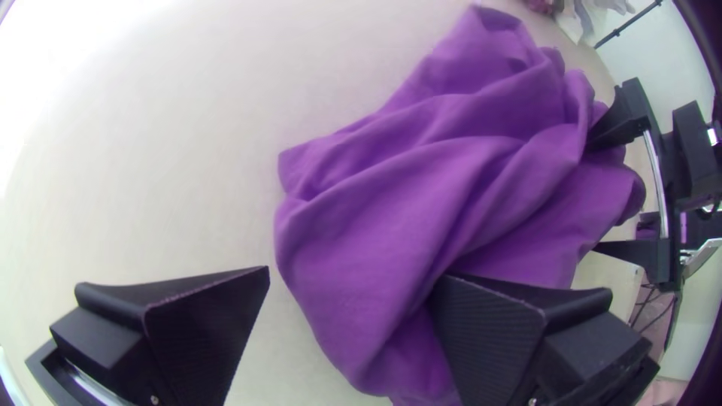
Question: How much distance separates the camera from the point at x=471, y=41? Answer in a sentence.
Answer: The camera is 4.4 in from the point at x=471, y=41.

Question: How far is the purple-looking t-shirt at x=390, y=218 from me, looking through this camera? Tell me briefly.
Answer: Roughly 3.5 in from the viewpoint.

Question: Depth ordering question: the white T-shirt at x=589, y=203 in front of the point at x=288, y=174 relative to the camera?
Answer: There isn't a white T-shirt in this view.

